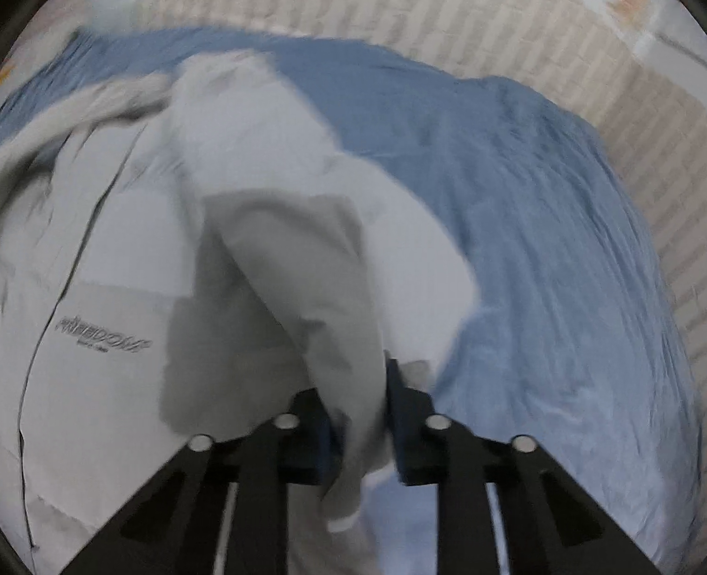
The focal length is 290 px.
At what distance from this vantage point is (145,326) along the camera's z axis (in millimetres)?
134

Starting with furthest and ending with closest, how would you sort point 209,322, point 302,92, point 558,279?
point 302,92 → point 558,279 → point 209,322

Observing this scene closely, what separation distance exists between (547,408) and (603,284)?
0.296 metres

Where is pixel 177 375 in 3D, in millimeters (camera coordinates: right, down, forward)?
(-98, 48, 130)

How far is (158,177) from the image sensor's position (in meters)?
0.179

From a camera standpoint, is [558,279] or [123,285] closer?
[123,285]

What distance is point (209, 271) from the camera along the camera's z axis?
0.165 m

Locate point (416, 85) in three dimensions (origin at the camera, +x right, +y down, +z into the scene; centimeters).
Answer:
(13.5, -44.8, 50.3)

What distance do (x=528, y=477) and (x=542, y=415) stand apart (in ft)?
0.655

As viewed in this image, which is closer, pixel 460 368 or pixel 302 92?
pixel 460 368

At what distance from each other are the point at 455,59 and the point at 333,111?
69.2cm

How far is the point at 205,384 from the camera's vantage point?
5.33 inches

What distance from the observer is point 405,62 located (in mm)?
595

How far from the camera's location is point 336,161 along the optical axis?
231 millimetres

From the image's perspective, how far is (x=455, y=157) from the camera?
0.360 meters

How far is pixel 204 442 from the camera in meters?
0.066

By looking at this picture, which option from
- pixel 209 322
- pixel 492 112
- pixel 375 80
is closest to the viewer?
pixel 209 322

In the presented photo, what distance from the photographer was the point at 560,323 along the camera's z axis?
0.833ft

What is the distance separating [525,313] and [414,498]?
203 mm

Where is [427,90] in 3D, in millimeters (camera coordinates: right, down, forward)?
(158, -436, 503)

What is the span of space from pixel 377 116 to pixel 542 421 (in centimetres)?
43.6

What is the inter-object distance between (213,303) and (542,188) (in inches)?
21.40

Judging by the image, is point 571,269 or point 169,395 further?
point 571,269
